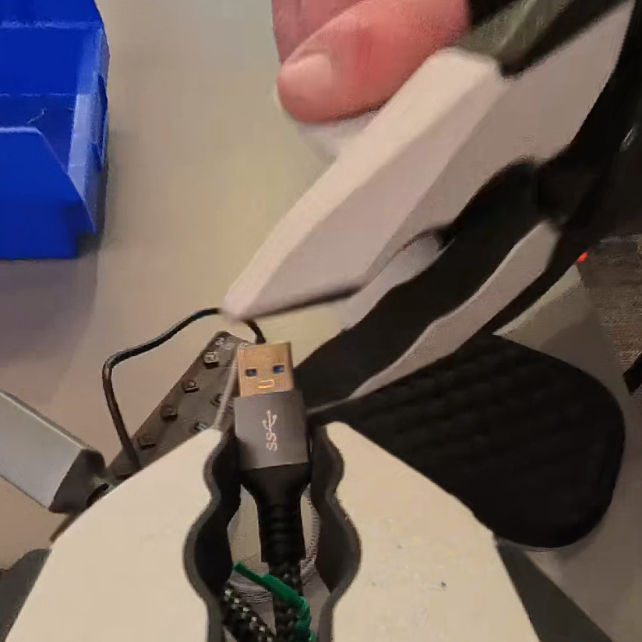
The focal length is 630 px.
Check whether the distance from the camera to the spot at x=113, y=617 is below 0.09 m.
Yes

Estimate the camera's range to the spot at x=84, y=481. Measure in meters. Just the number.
0.126

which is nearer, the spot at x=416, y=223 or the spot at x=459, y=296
spot at x=416, y=223

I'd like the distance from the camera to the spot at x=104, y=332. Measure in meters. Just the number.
0.413

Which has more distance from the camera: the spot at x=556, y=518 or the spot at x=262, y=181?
spot at x=262, y=181

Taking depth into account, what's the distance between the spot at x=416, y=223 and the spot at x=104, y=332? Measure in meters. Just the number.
0.324

